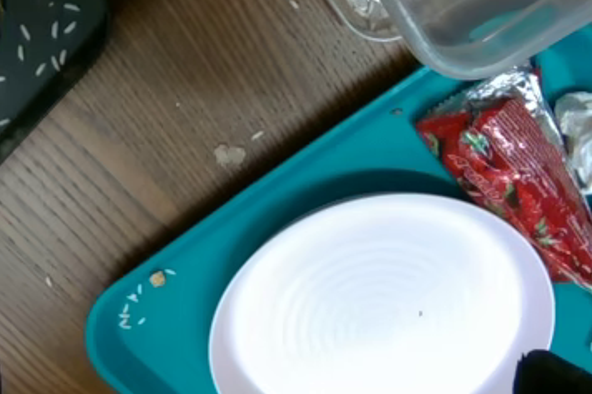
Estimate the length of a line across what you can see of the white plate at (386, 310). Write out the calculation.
Real size ≈ 18.5 cm
Edges: (212, 331), (551, 331)
Apparent size = 551 - 212 = 339 px
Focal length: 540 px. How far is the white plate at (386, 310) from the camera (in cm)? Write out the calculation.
Distance from the camera = focal length × real size / apparent size = 540 × 18.5 / 339 = 29.5 cm
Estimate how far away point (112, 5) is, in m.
0.237
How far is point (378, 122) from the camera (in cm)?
26.0
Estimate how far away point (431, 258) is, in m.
0.286
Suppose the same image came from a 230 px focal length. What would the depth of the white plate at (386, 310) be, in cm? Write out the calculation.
Distance from the camera = focal length × real size / apparent size = 230 × 18.5 / 339 = 12.6 cm
